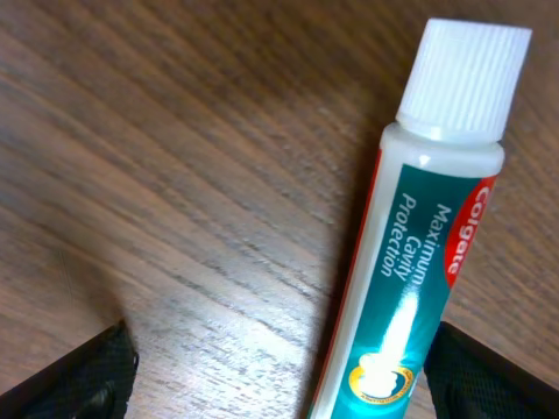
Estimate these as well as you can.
Operator: Guess how far the point at (228,101) is from the lens. A rough figure will do.
Robot: About 75 millimeters.
Operator: What's the extra depth of the point at (530,232) beyond the point at (217,61)? A rough figure will do.
Robot: About 27 millimeters.
Operator: What's the depth of the point at (383,393) in this frame? A rough figure will do.
Robot: About 88 millimeters.
Operator: Measure how far the point at (530,232) and the point at (213,303) are from each other. A rough figure will do.
Robot: About 85 millimeters.
Operator: How much distance separates the camera from the point at (192,375)? A rough figure will do.
Robot: About 107 millimeters.
Operator: what depth is the point at (539,306) at
A rough figure will do.
Robot: About 112 millimeters.
